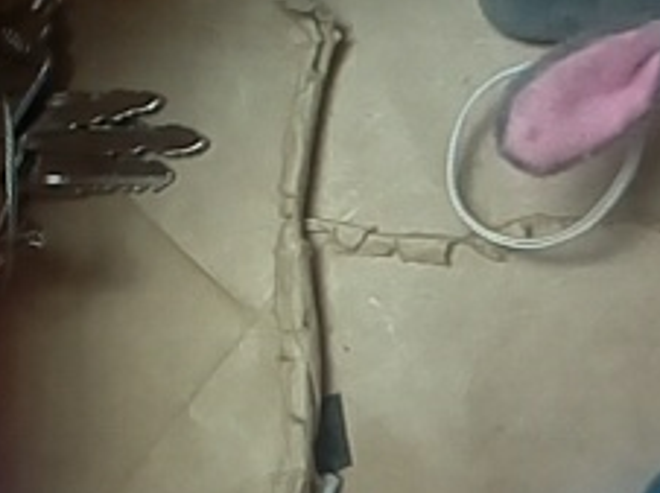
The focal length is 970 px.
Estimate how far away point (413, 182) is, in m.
0.179
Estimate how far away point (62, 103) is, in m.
0.210
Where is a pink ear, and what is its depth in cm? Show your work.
Position in the image: (594, 91)
Edge pixels: (570, 55), (612, 138)
Apparent span = sqrt((612 - 570)**2 + (138 - 55)**2) = 93 px
Real span ~ 1.3 cm
Depth = focal length * real span / apparent span = 970 * 1.3 / 93 = 13.6 cm
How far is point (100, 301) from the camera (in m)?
0.204
